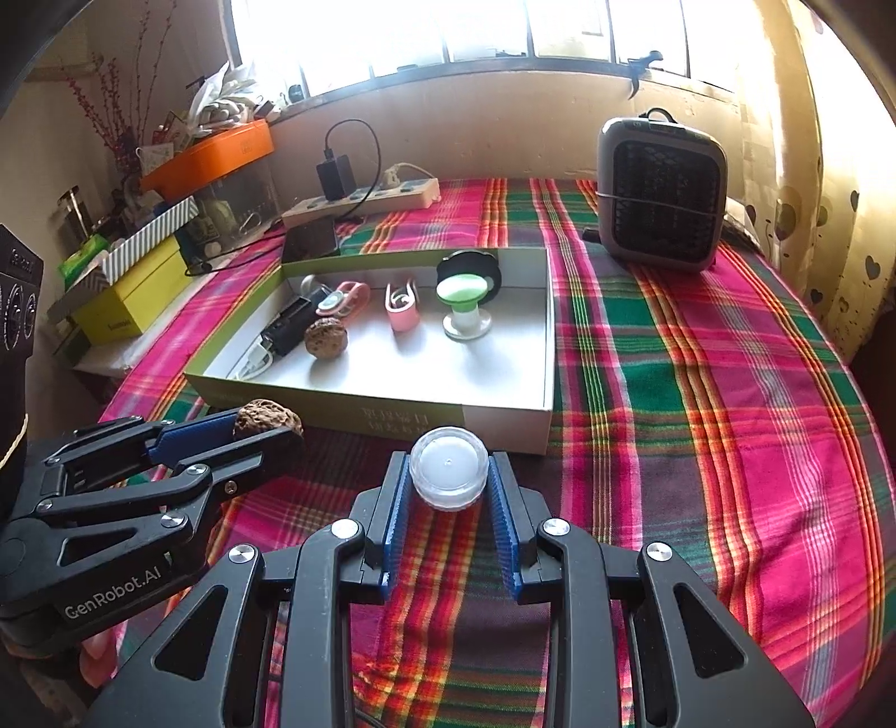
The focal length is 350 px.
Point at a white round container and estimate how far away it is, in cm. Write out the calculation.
Position in the image: (449, 461)
Opposite edges: (446, 510), (450, 426)
Size in pixels = sqrt((450 - 446)^2 + (510 - 426)^2) = 84 px
True size: about 2.9 cm
Depth = focal length * true size / size in pixels = 350 * 2.9 / 84 = 12.1 cm
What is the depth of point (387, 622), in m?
0.115
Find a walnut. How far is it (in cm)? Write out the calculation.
Position in the image: (325, 337)
Opposite edges: (325, 317), (325, 358)
Size in pixels = 358 - 317 = 41 px
True size: about 2.8 cm
Depth = focal length * true size / size in pixels = 350 * 2.8 / 41 = 23.9 cm
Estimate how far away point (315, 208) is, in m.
0.464
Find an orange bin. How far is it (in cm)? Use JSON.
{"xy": [238, 148], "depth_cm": 41.7}
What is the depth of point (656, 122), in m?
0.180
